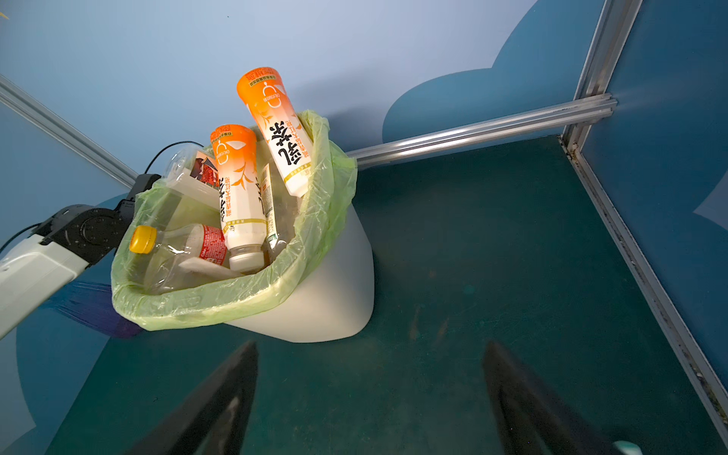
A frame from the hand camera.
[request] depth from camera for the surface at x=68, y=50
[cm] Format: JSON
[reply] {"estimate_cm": 50.7}
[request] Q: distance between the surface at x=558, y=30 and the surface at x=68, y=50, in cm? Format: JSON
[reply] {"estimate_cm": 91.9}
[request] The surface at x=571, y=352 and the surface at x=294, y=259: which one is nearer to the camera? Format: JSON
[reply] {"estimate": "surface at x=294, y=259"}
